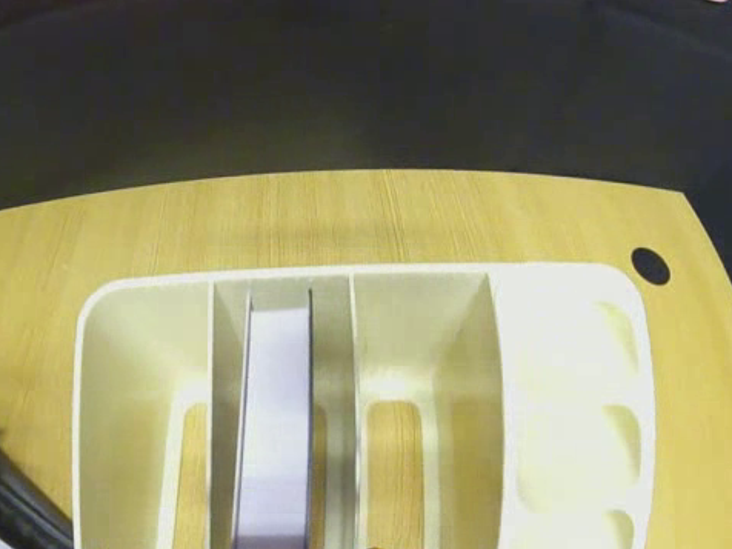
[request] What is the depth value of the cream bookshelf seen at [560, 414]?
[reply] 257 mm
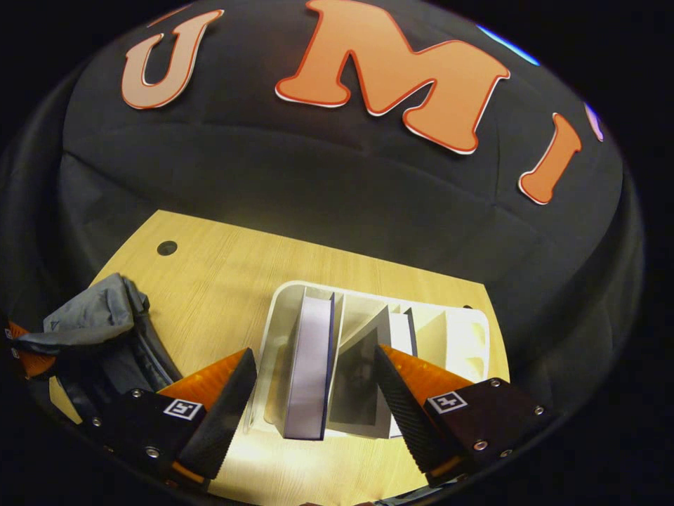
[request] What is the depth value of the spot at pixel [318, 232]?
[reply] 557 mm
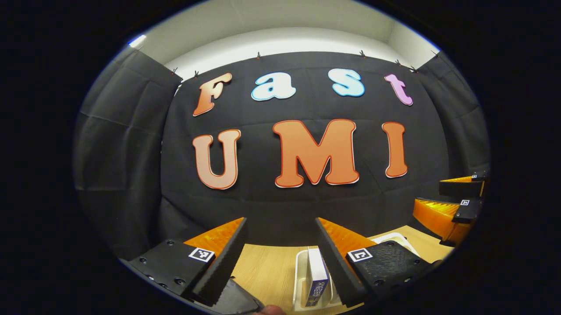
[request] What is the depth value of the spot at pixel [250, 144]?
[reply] 634 mm
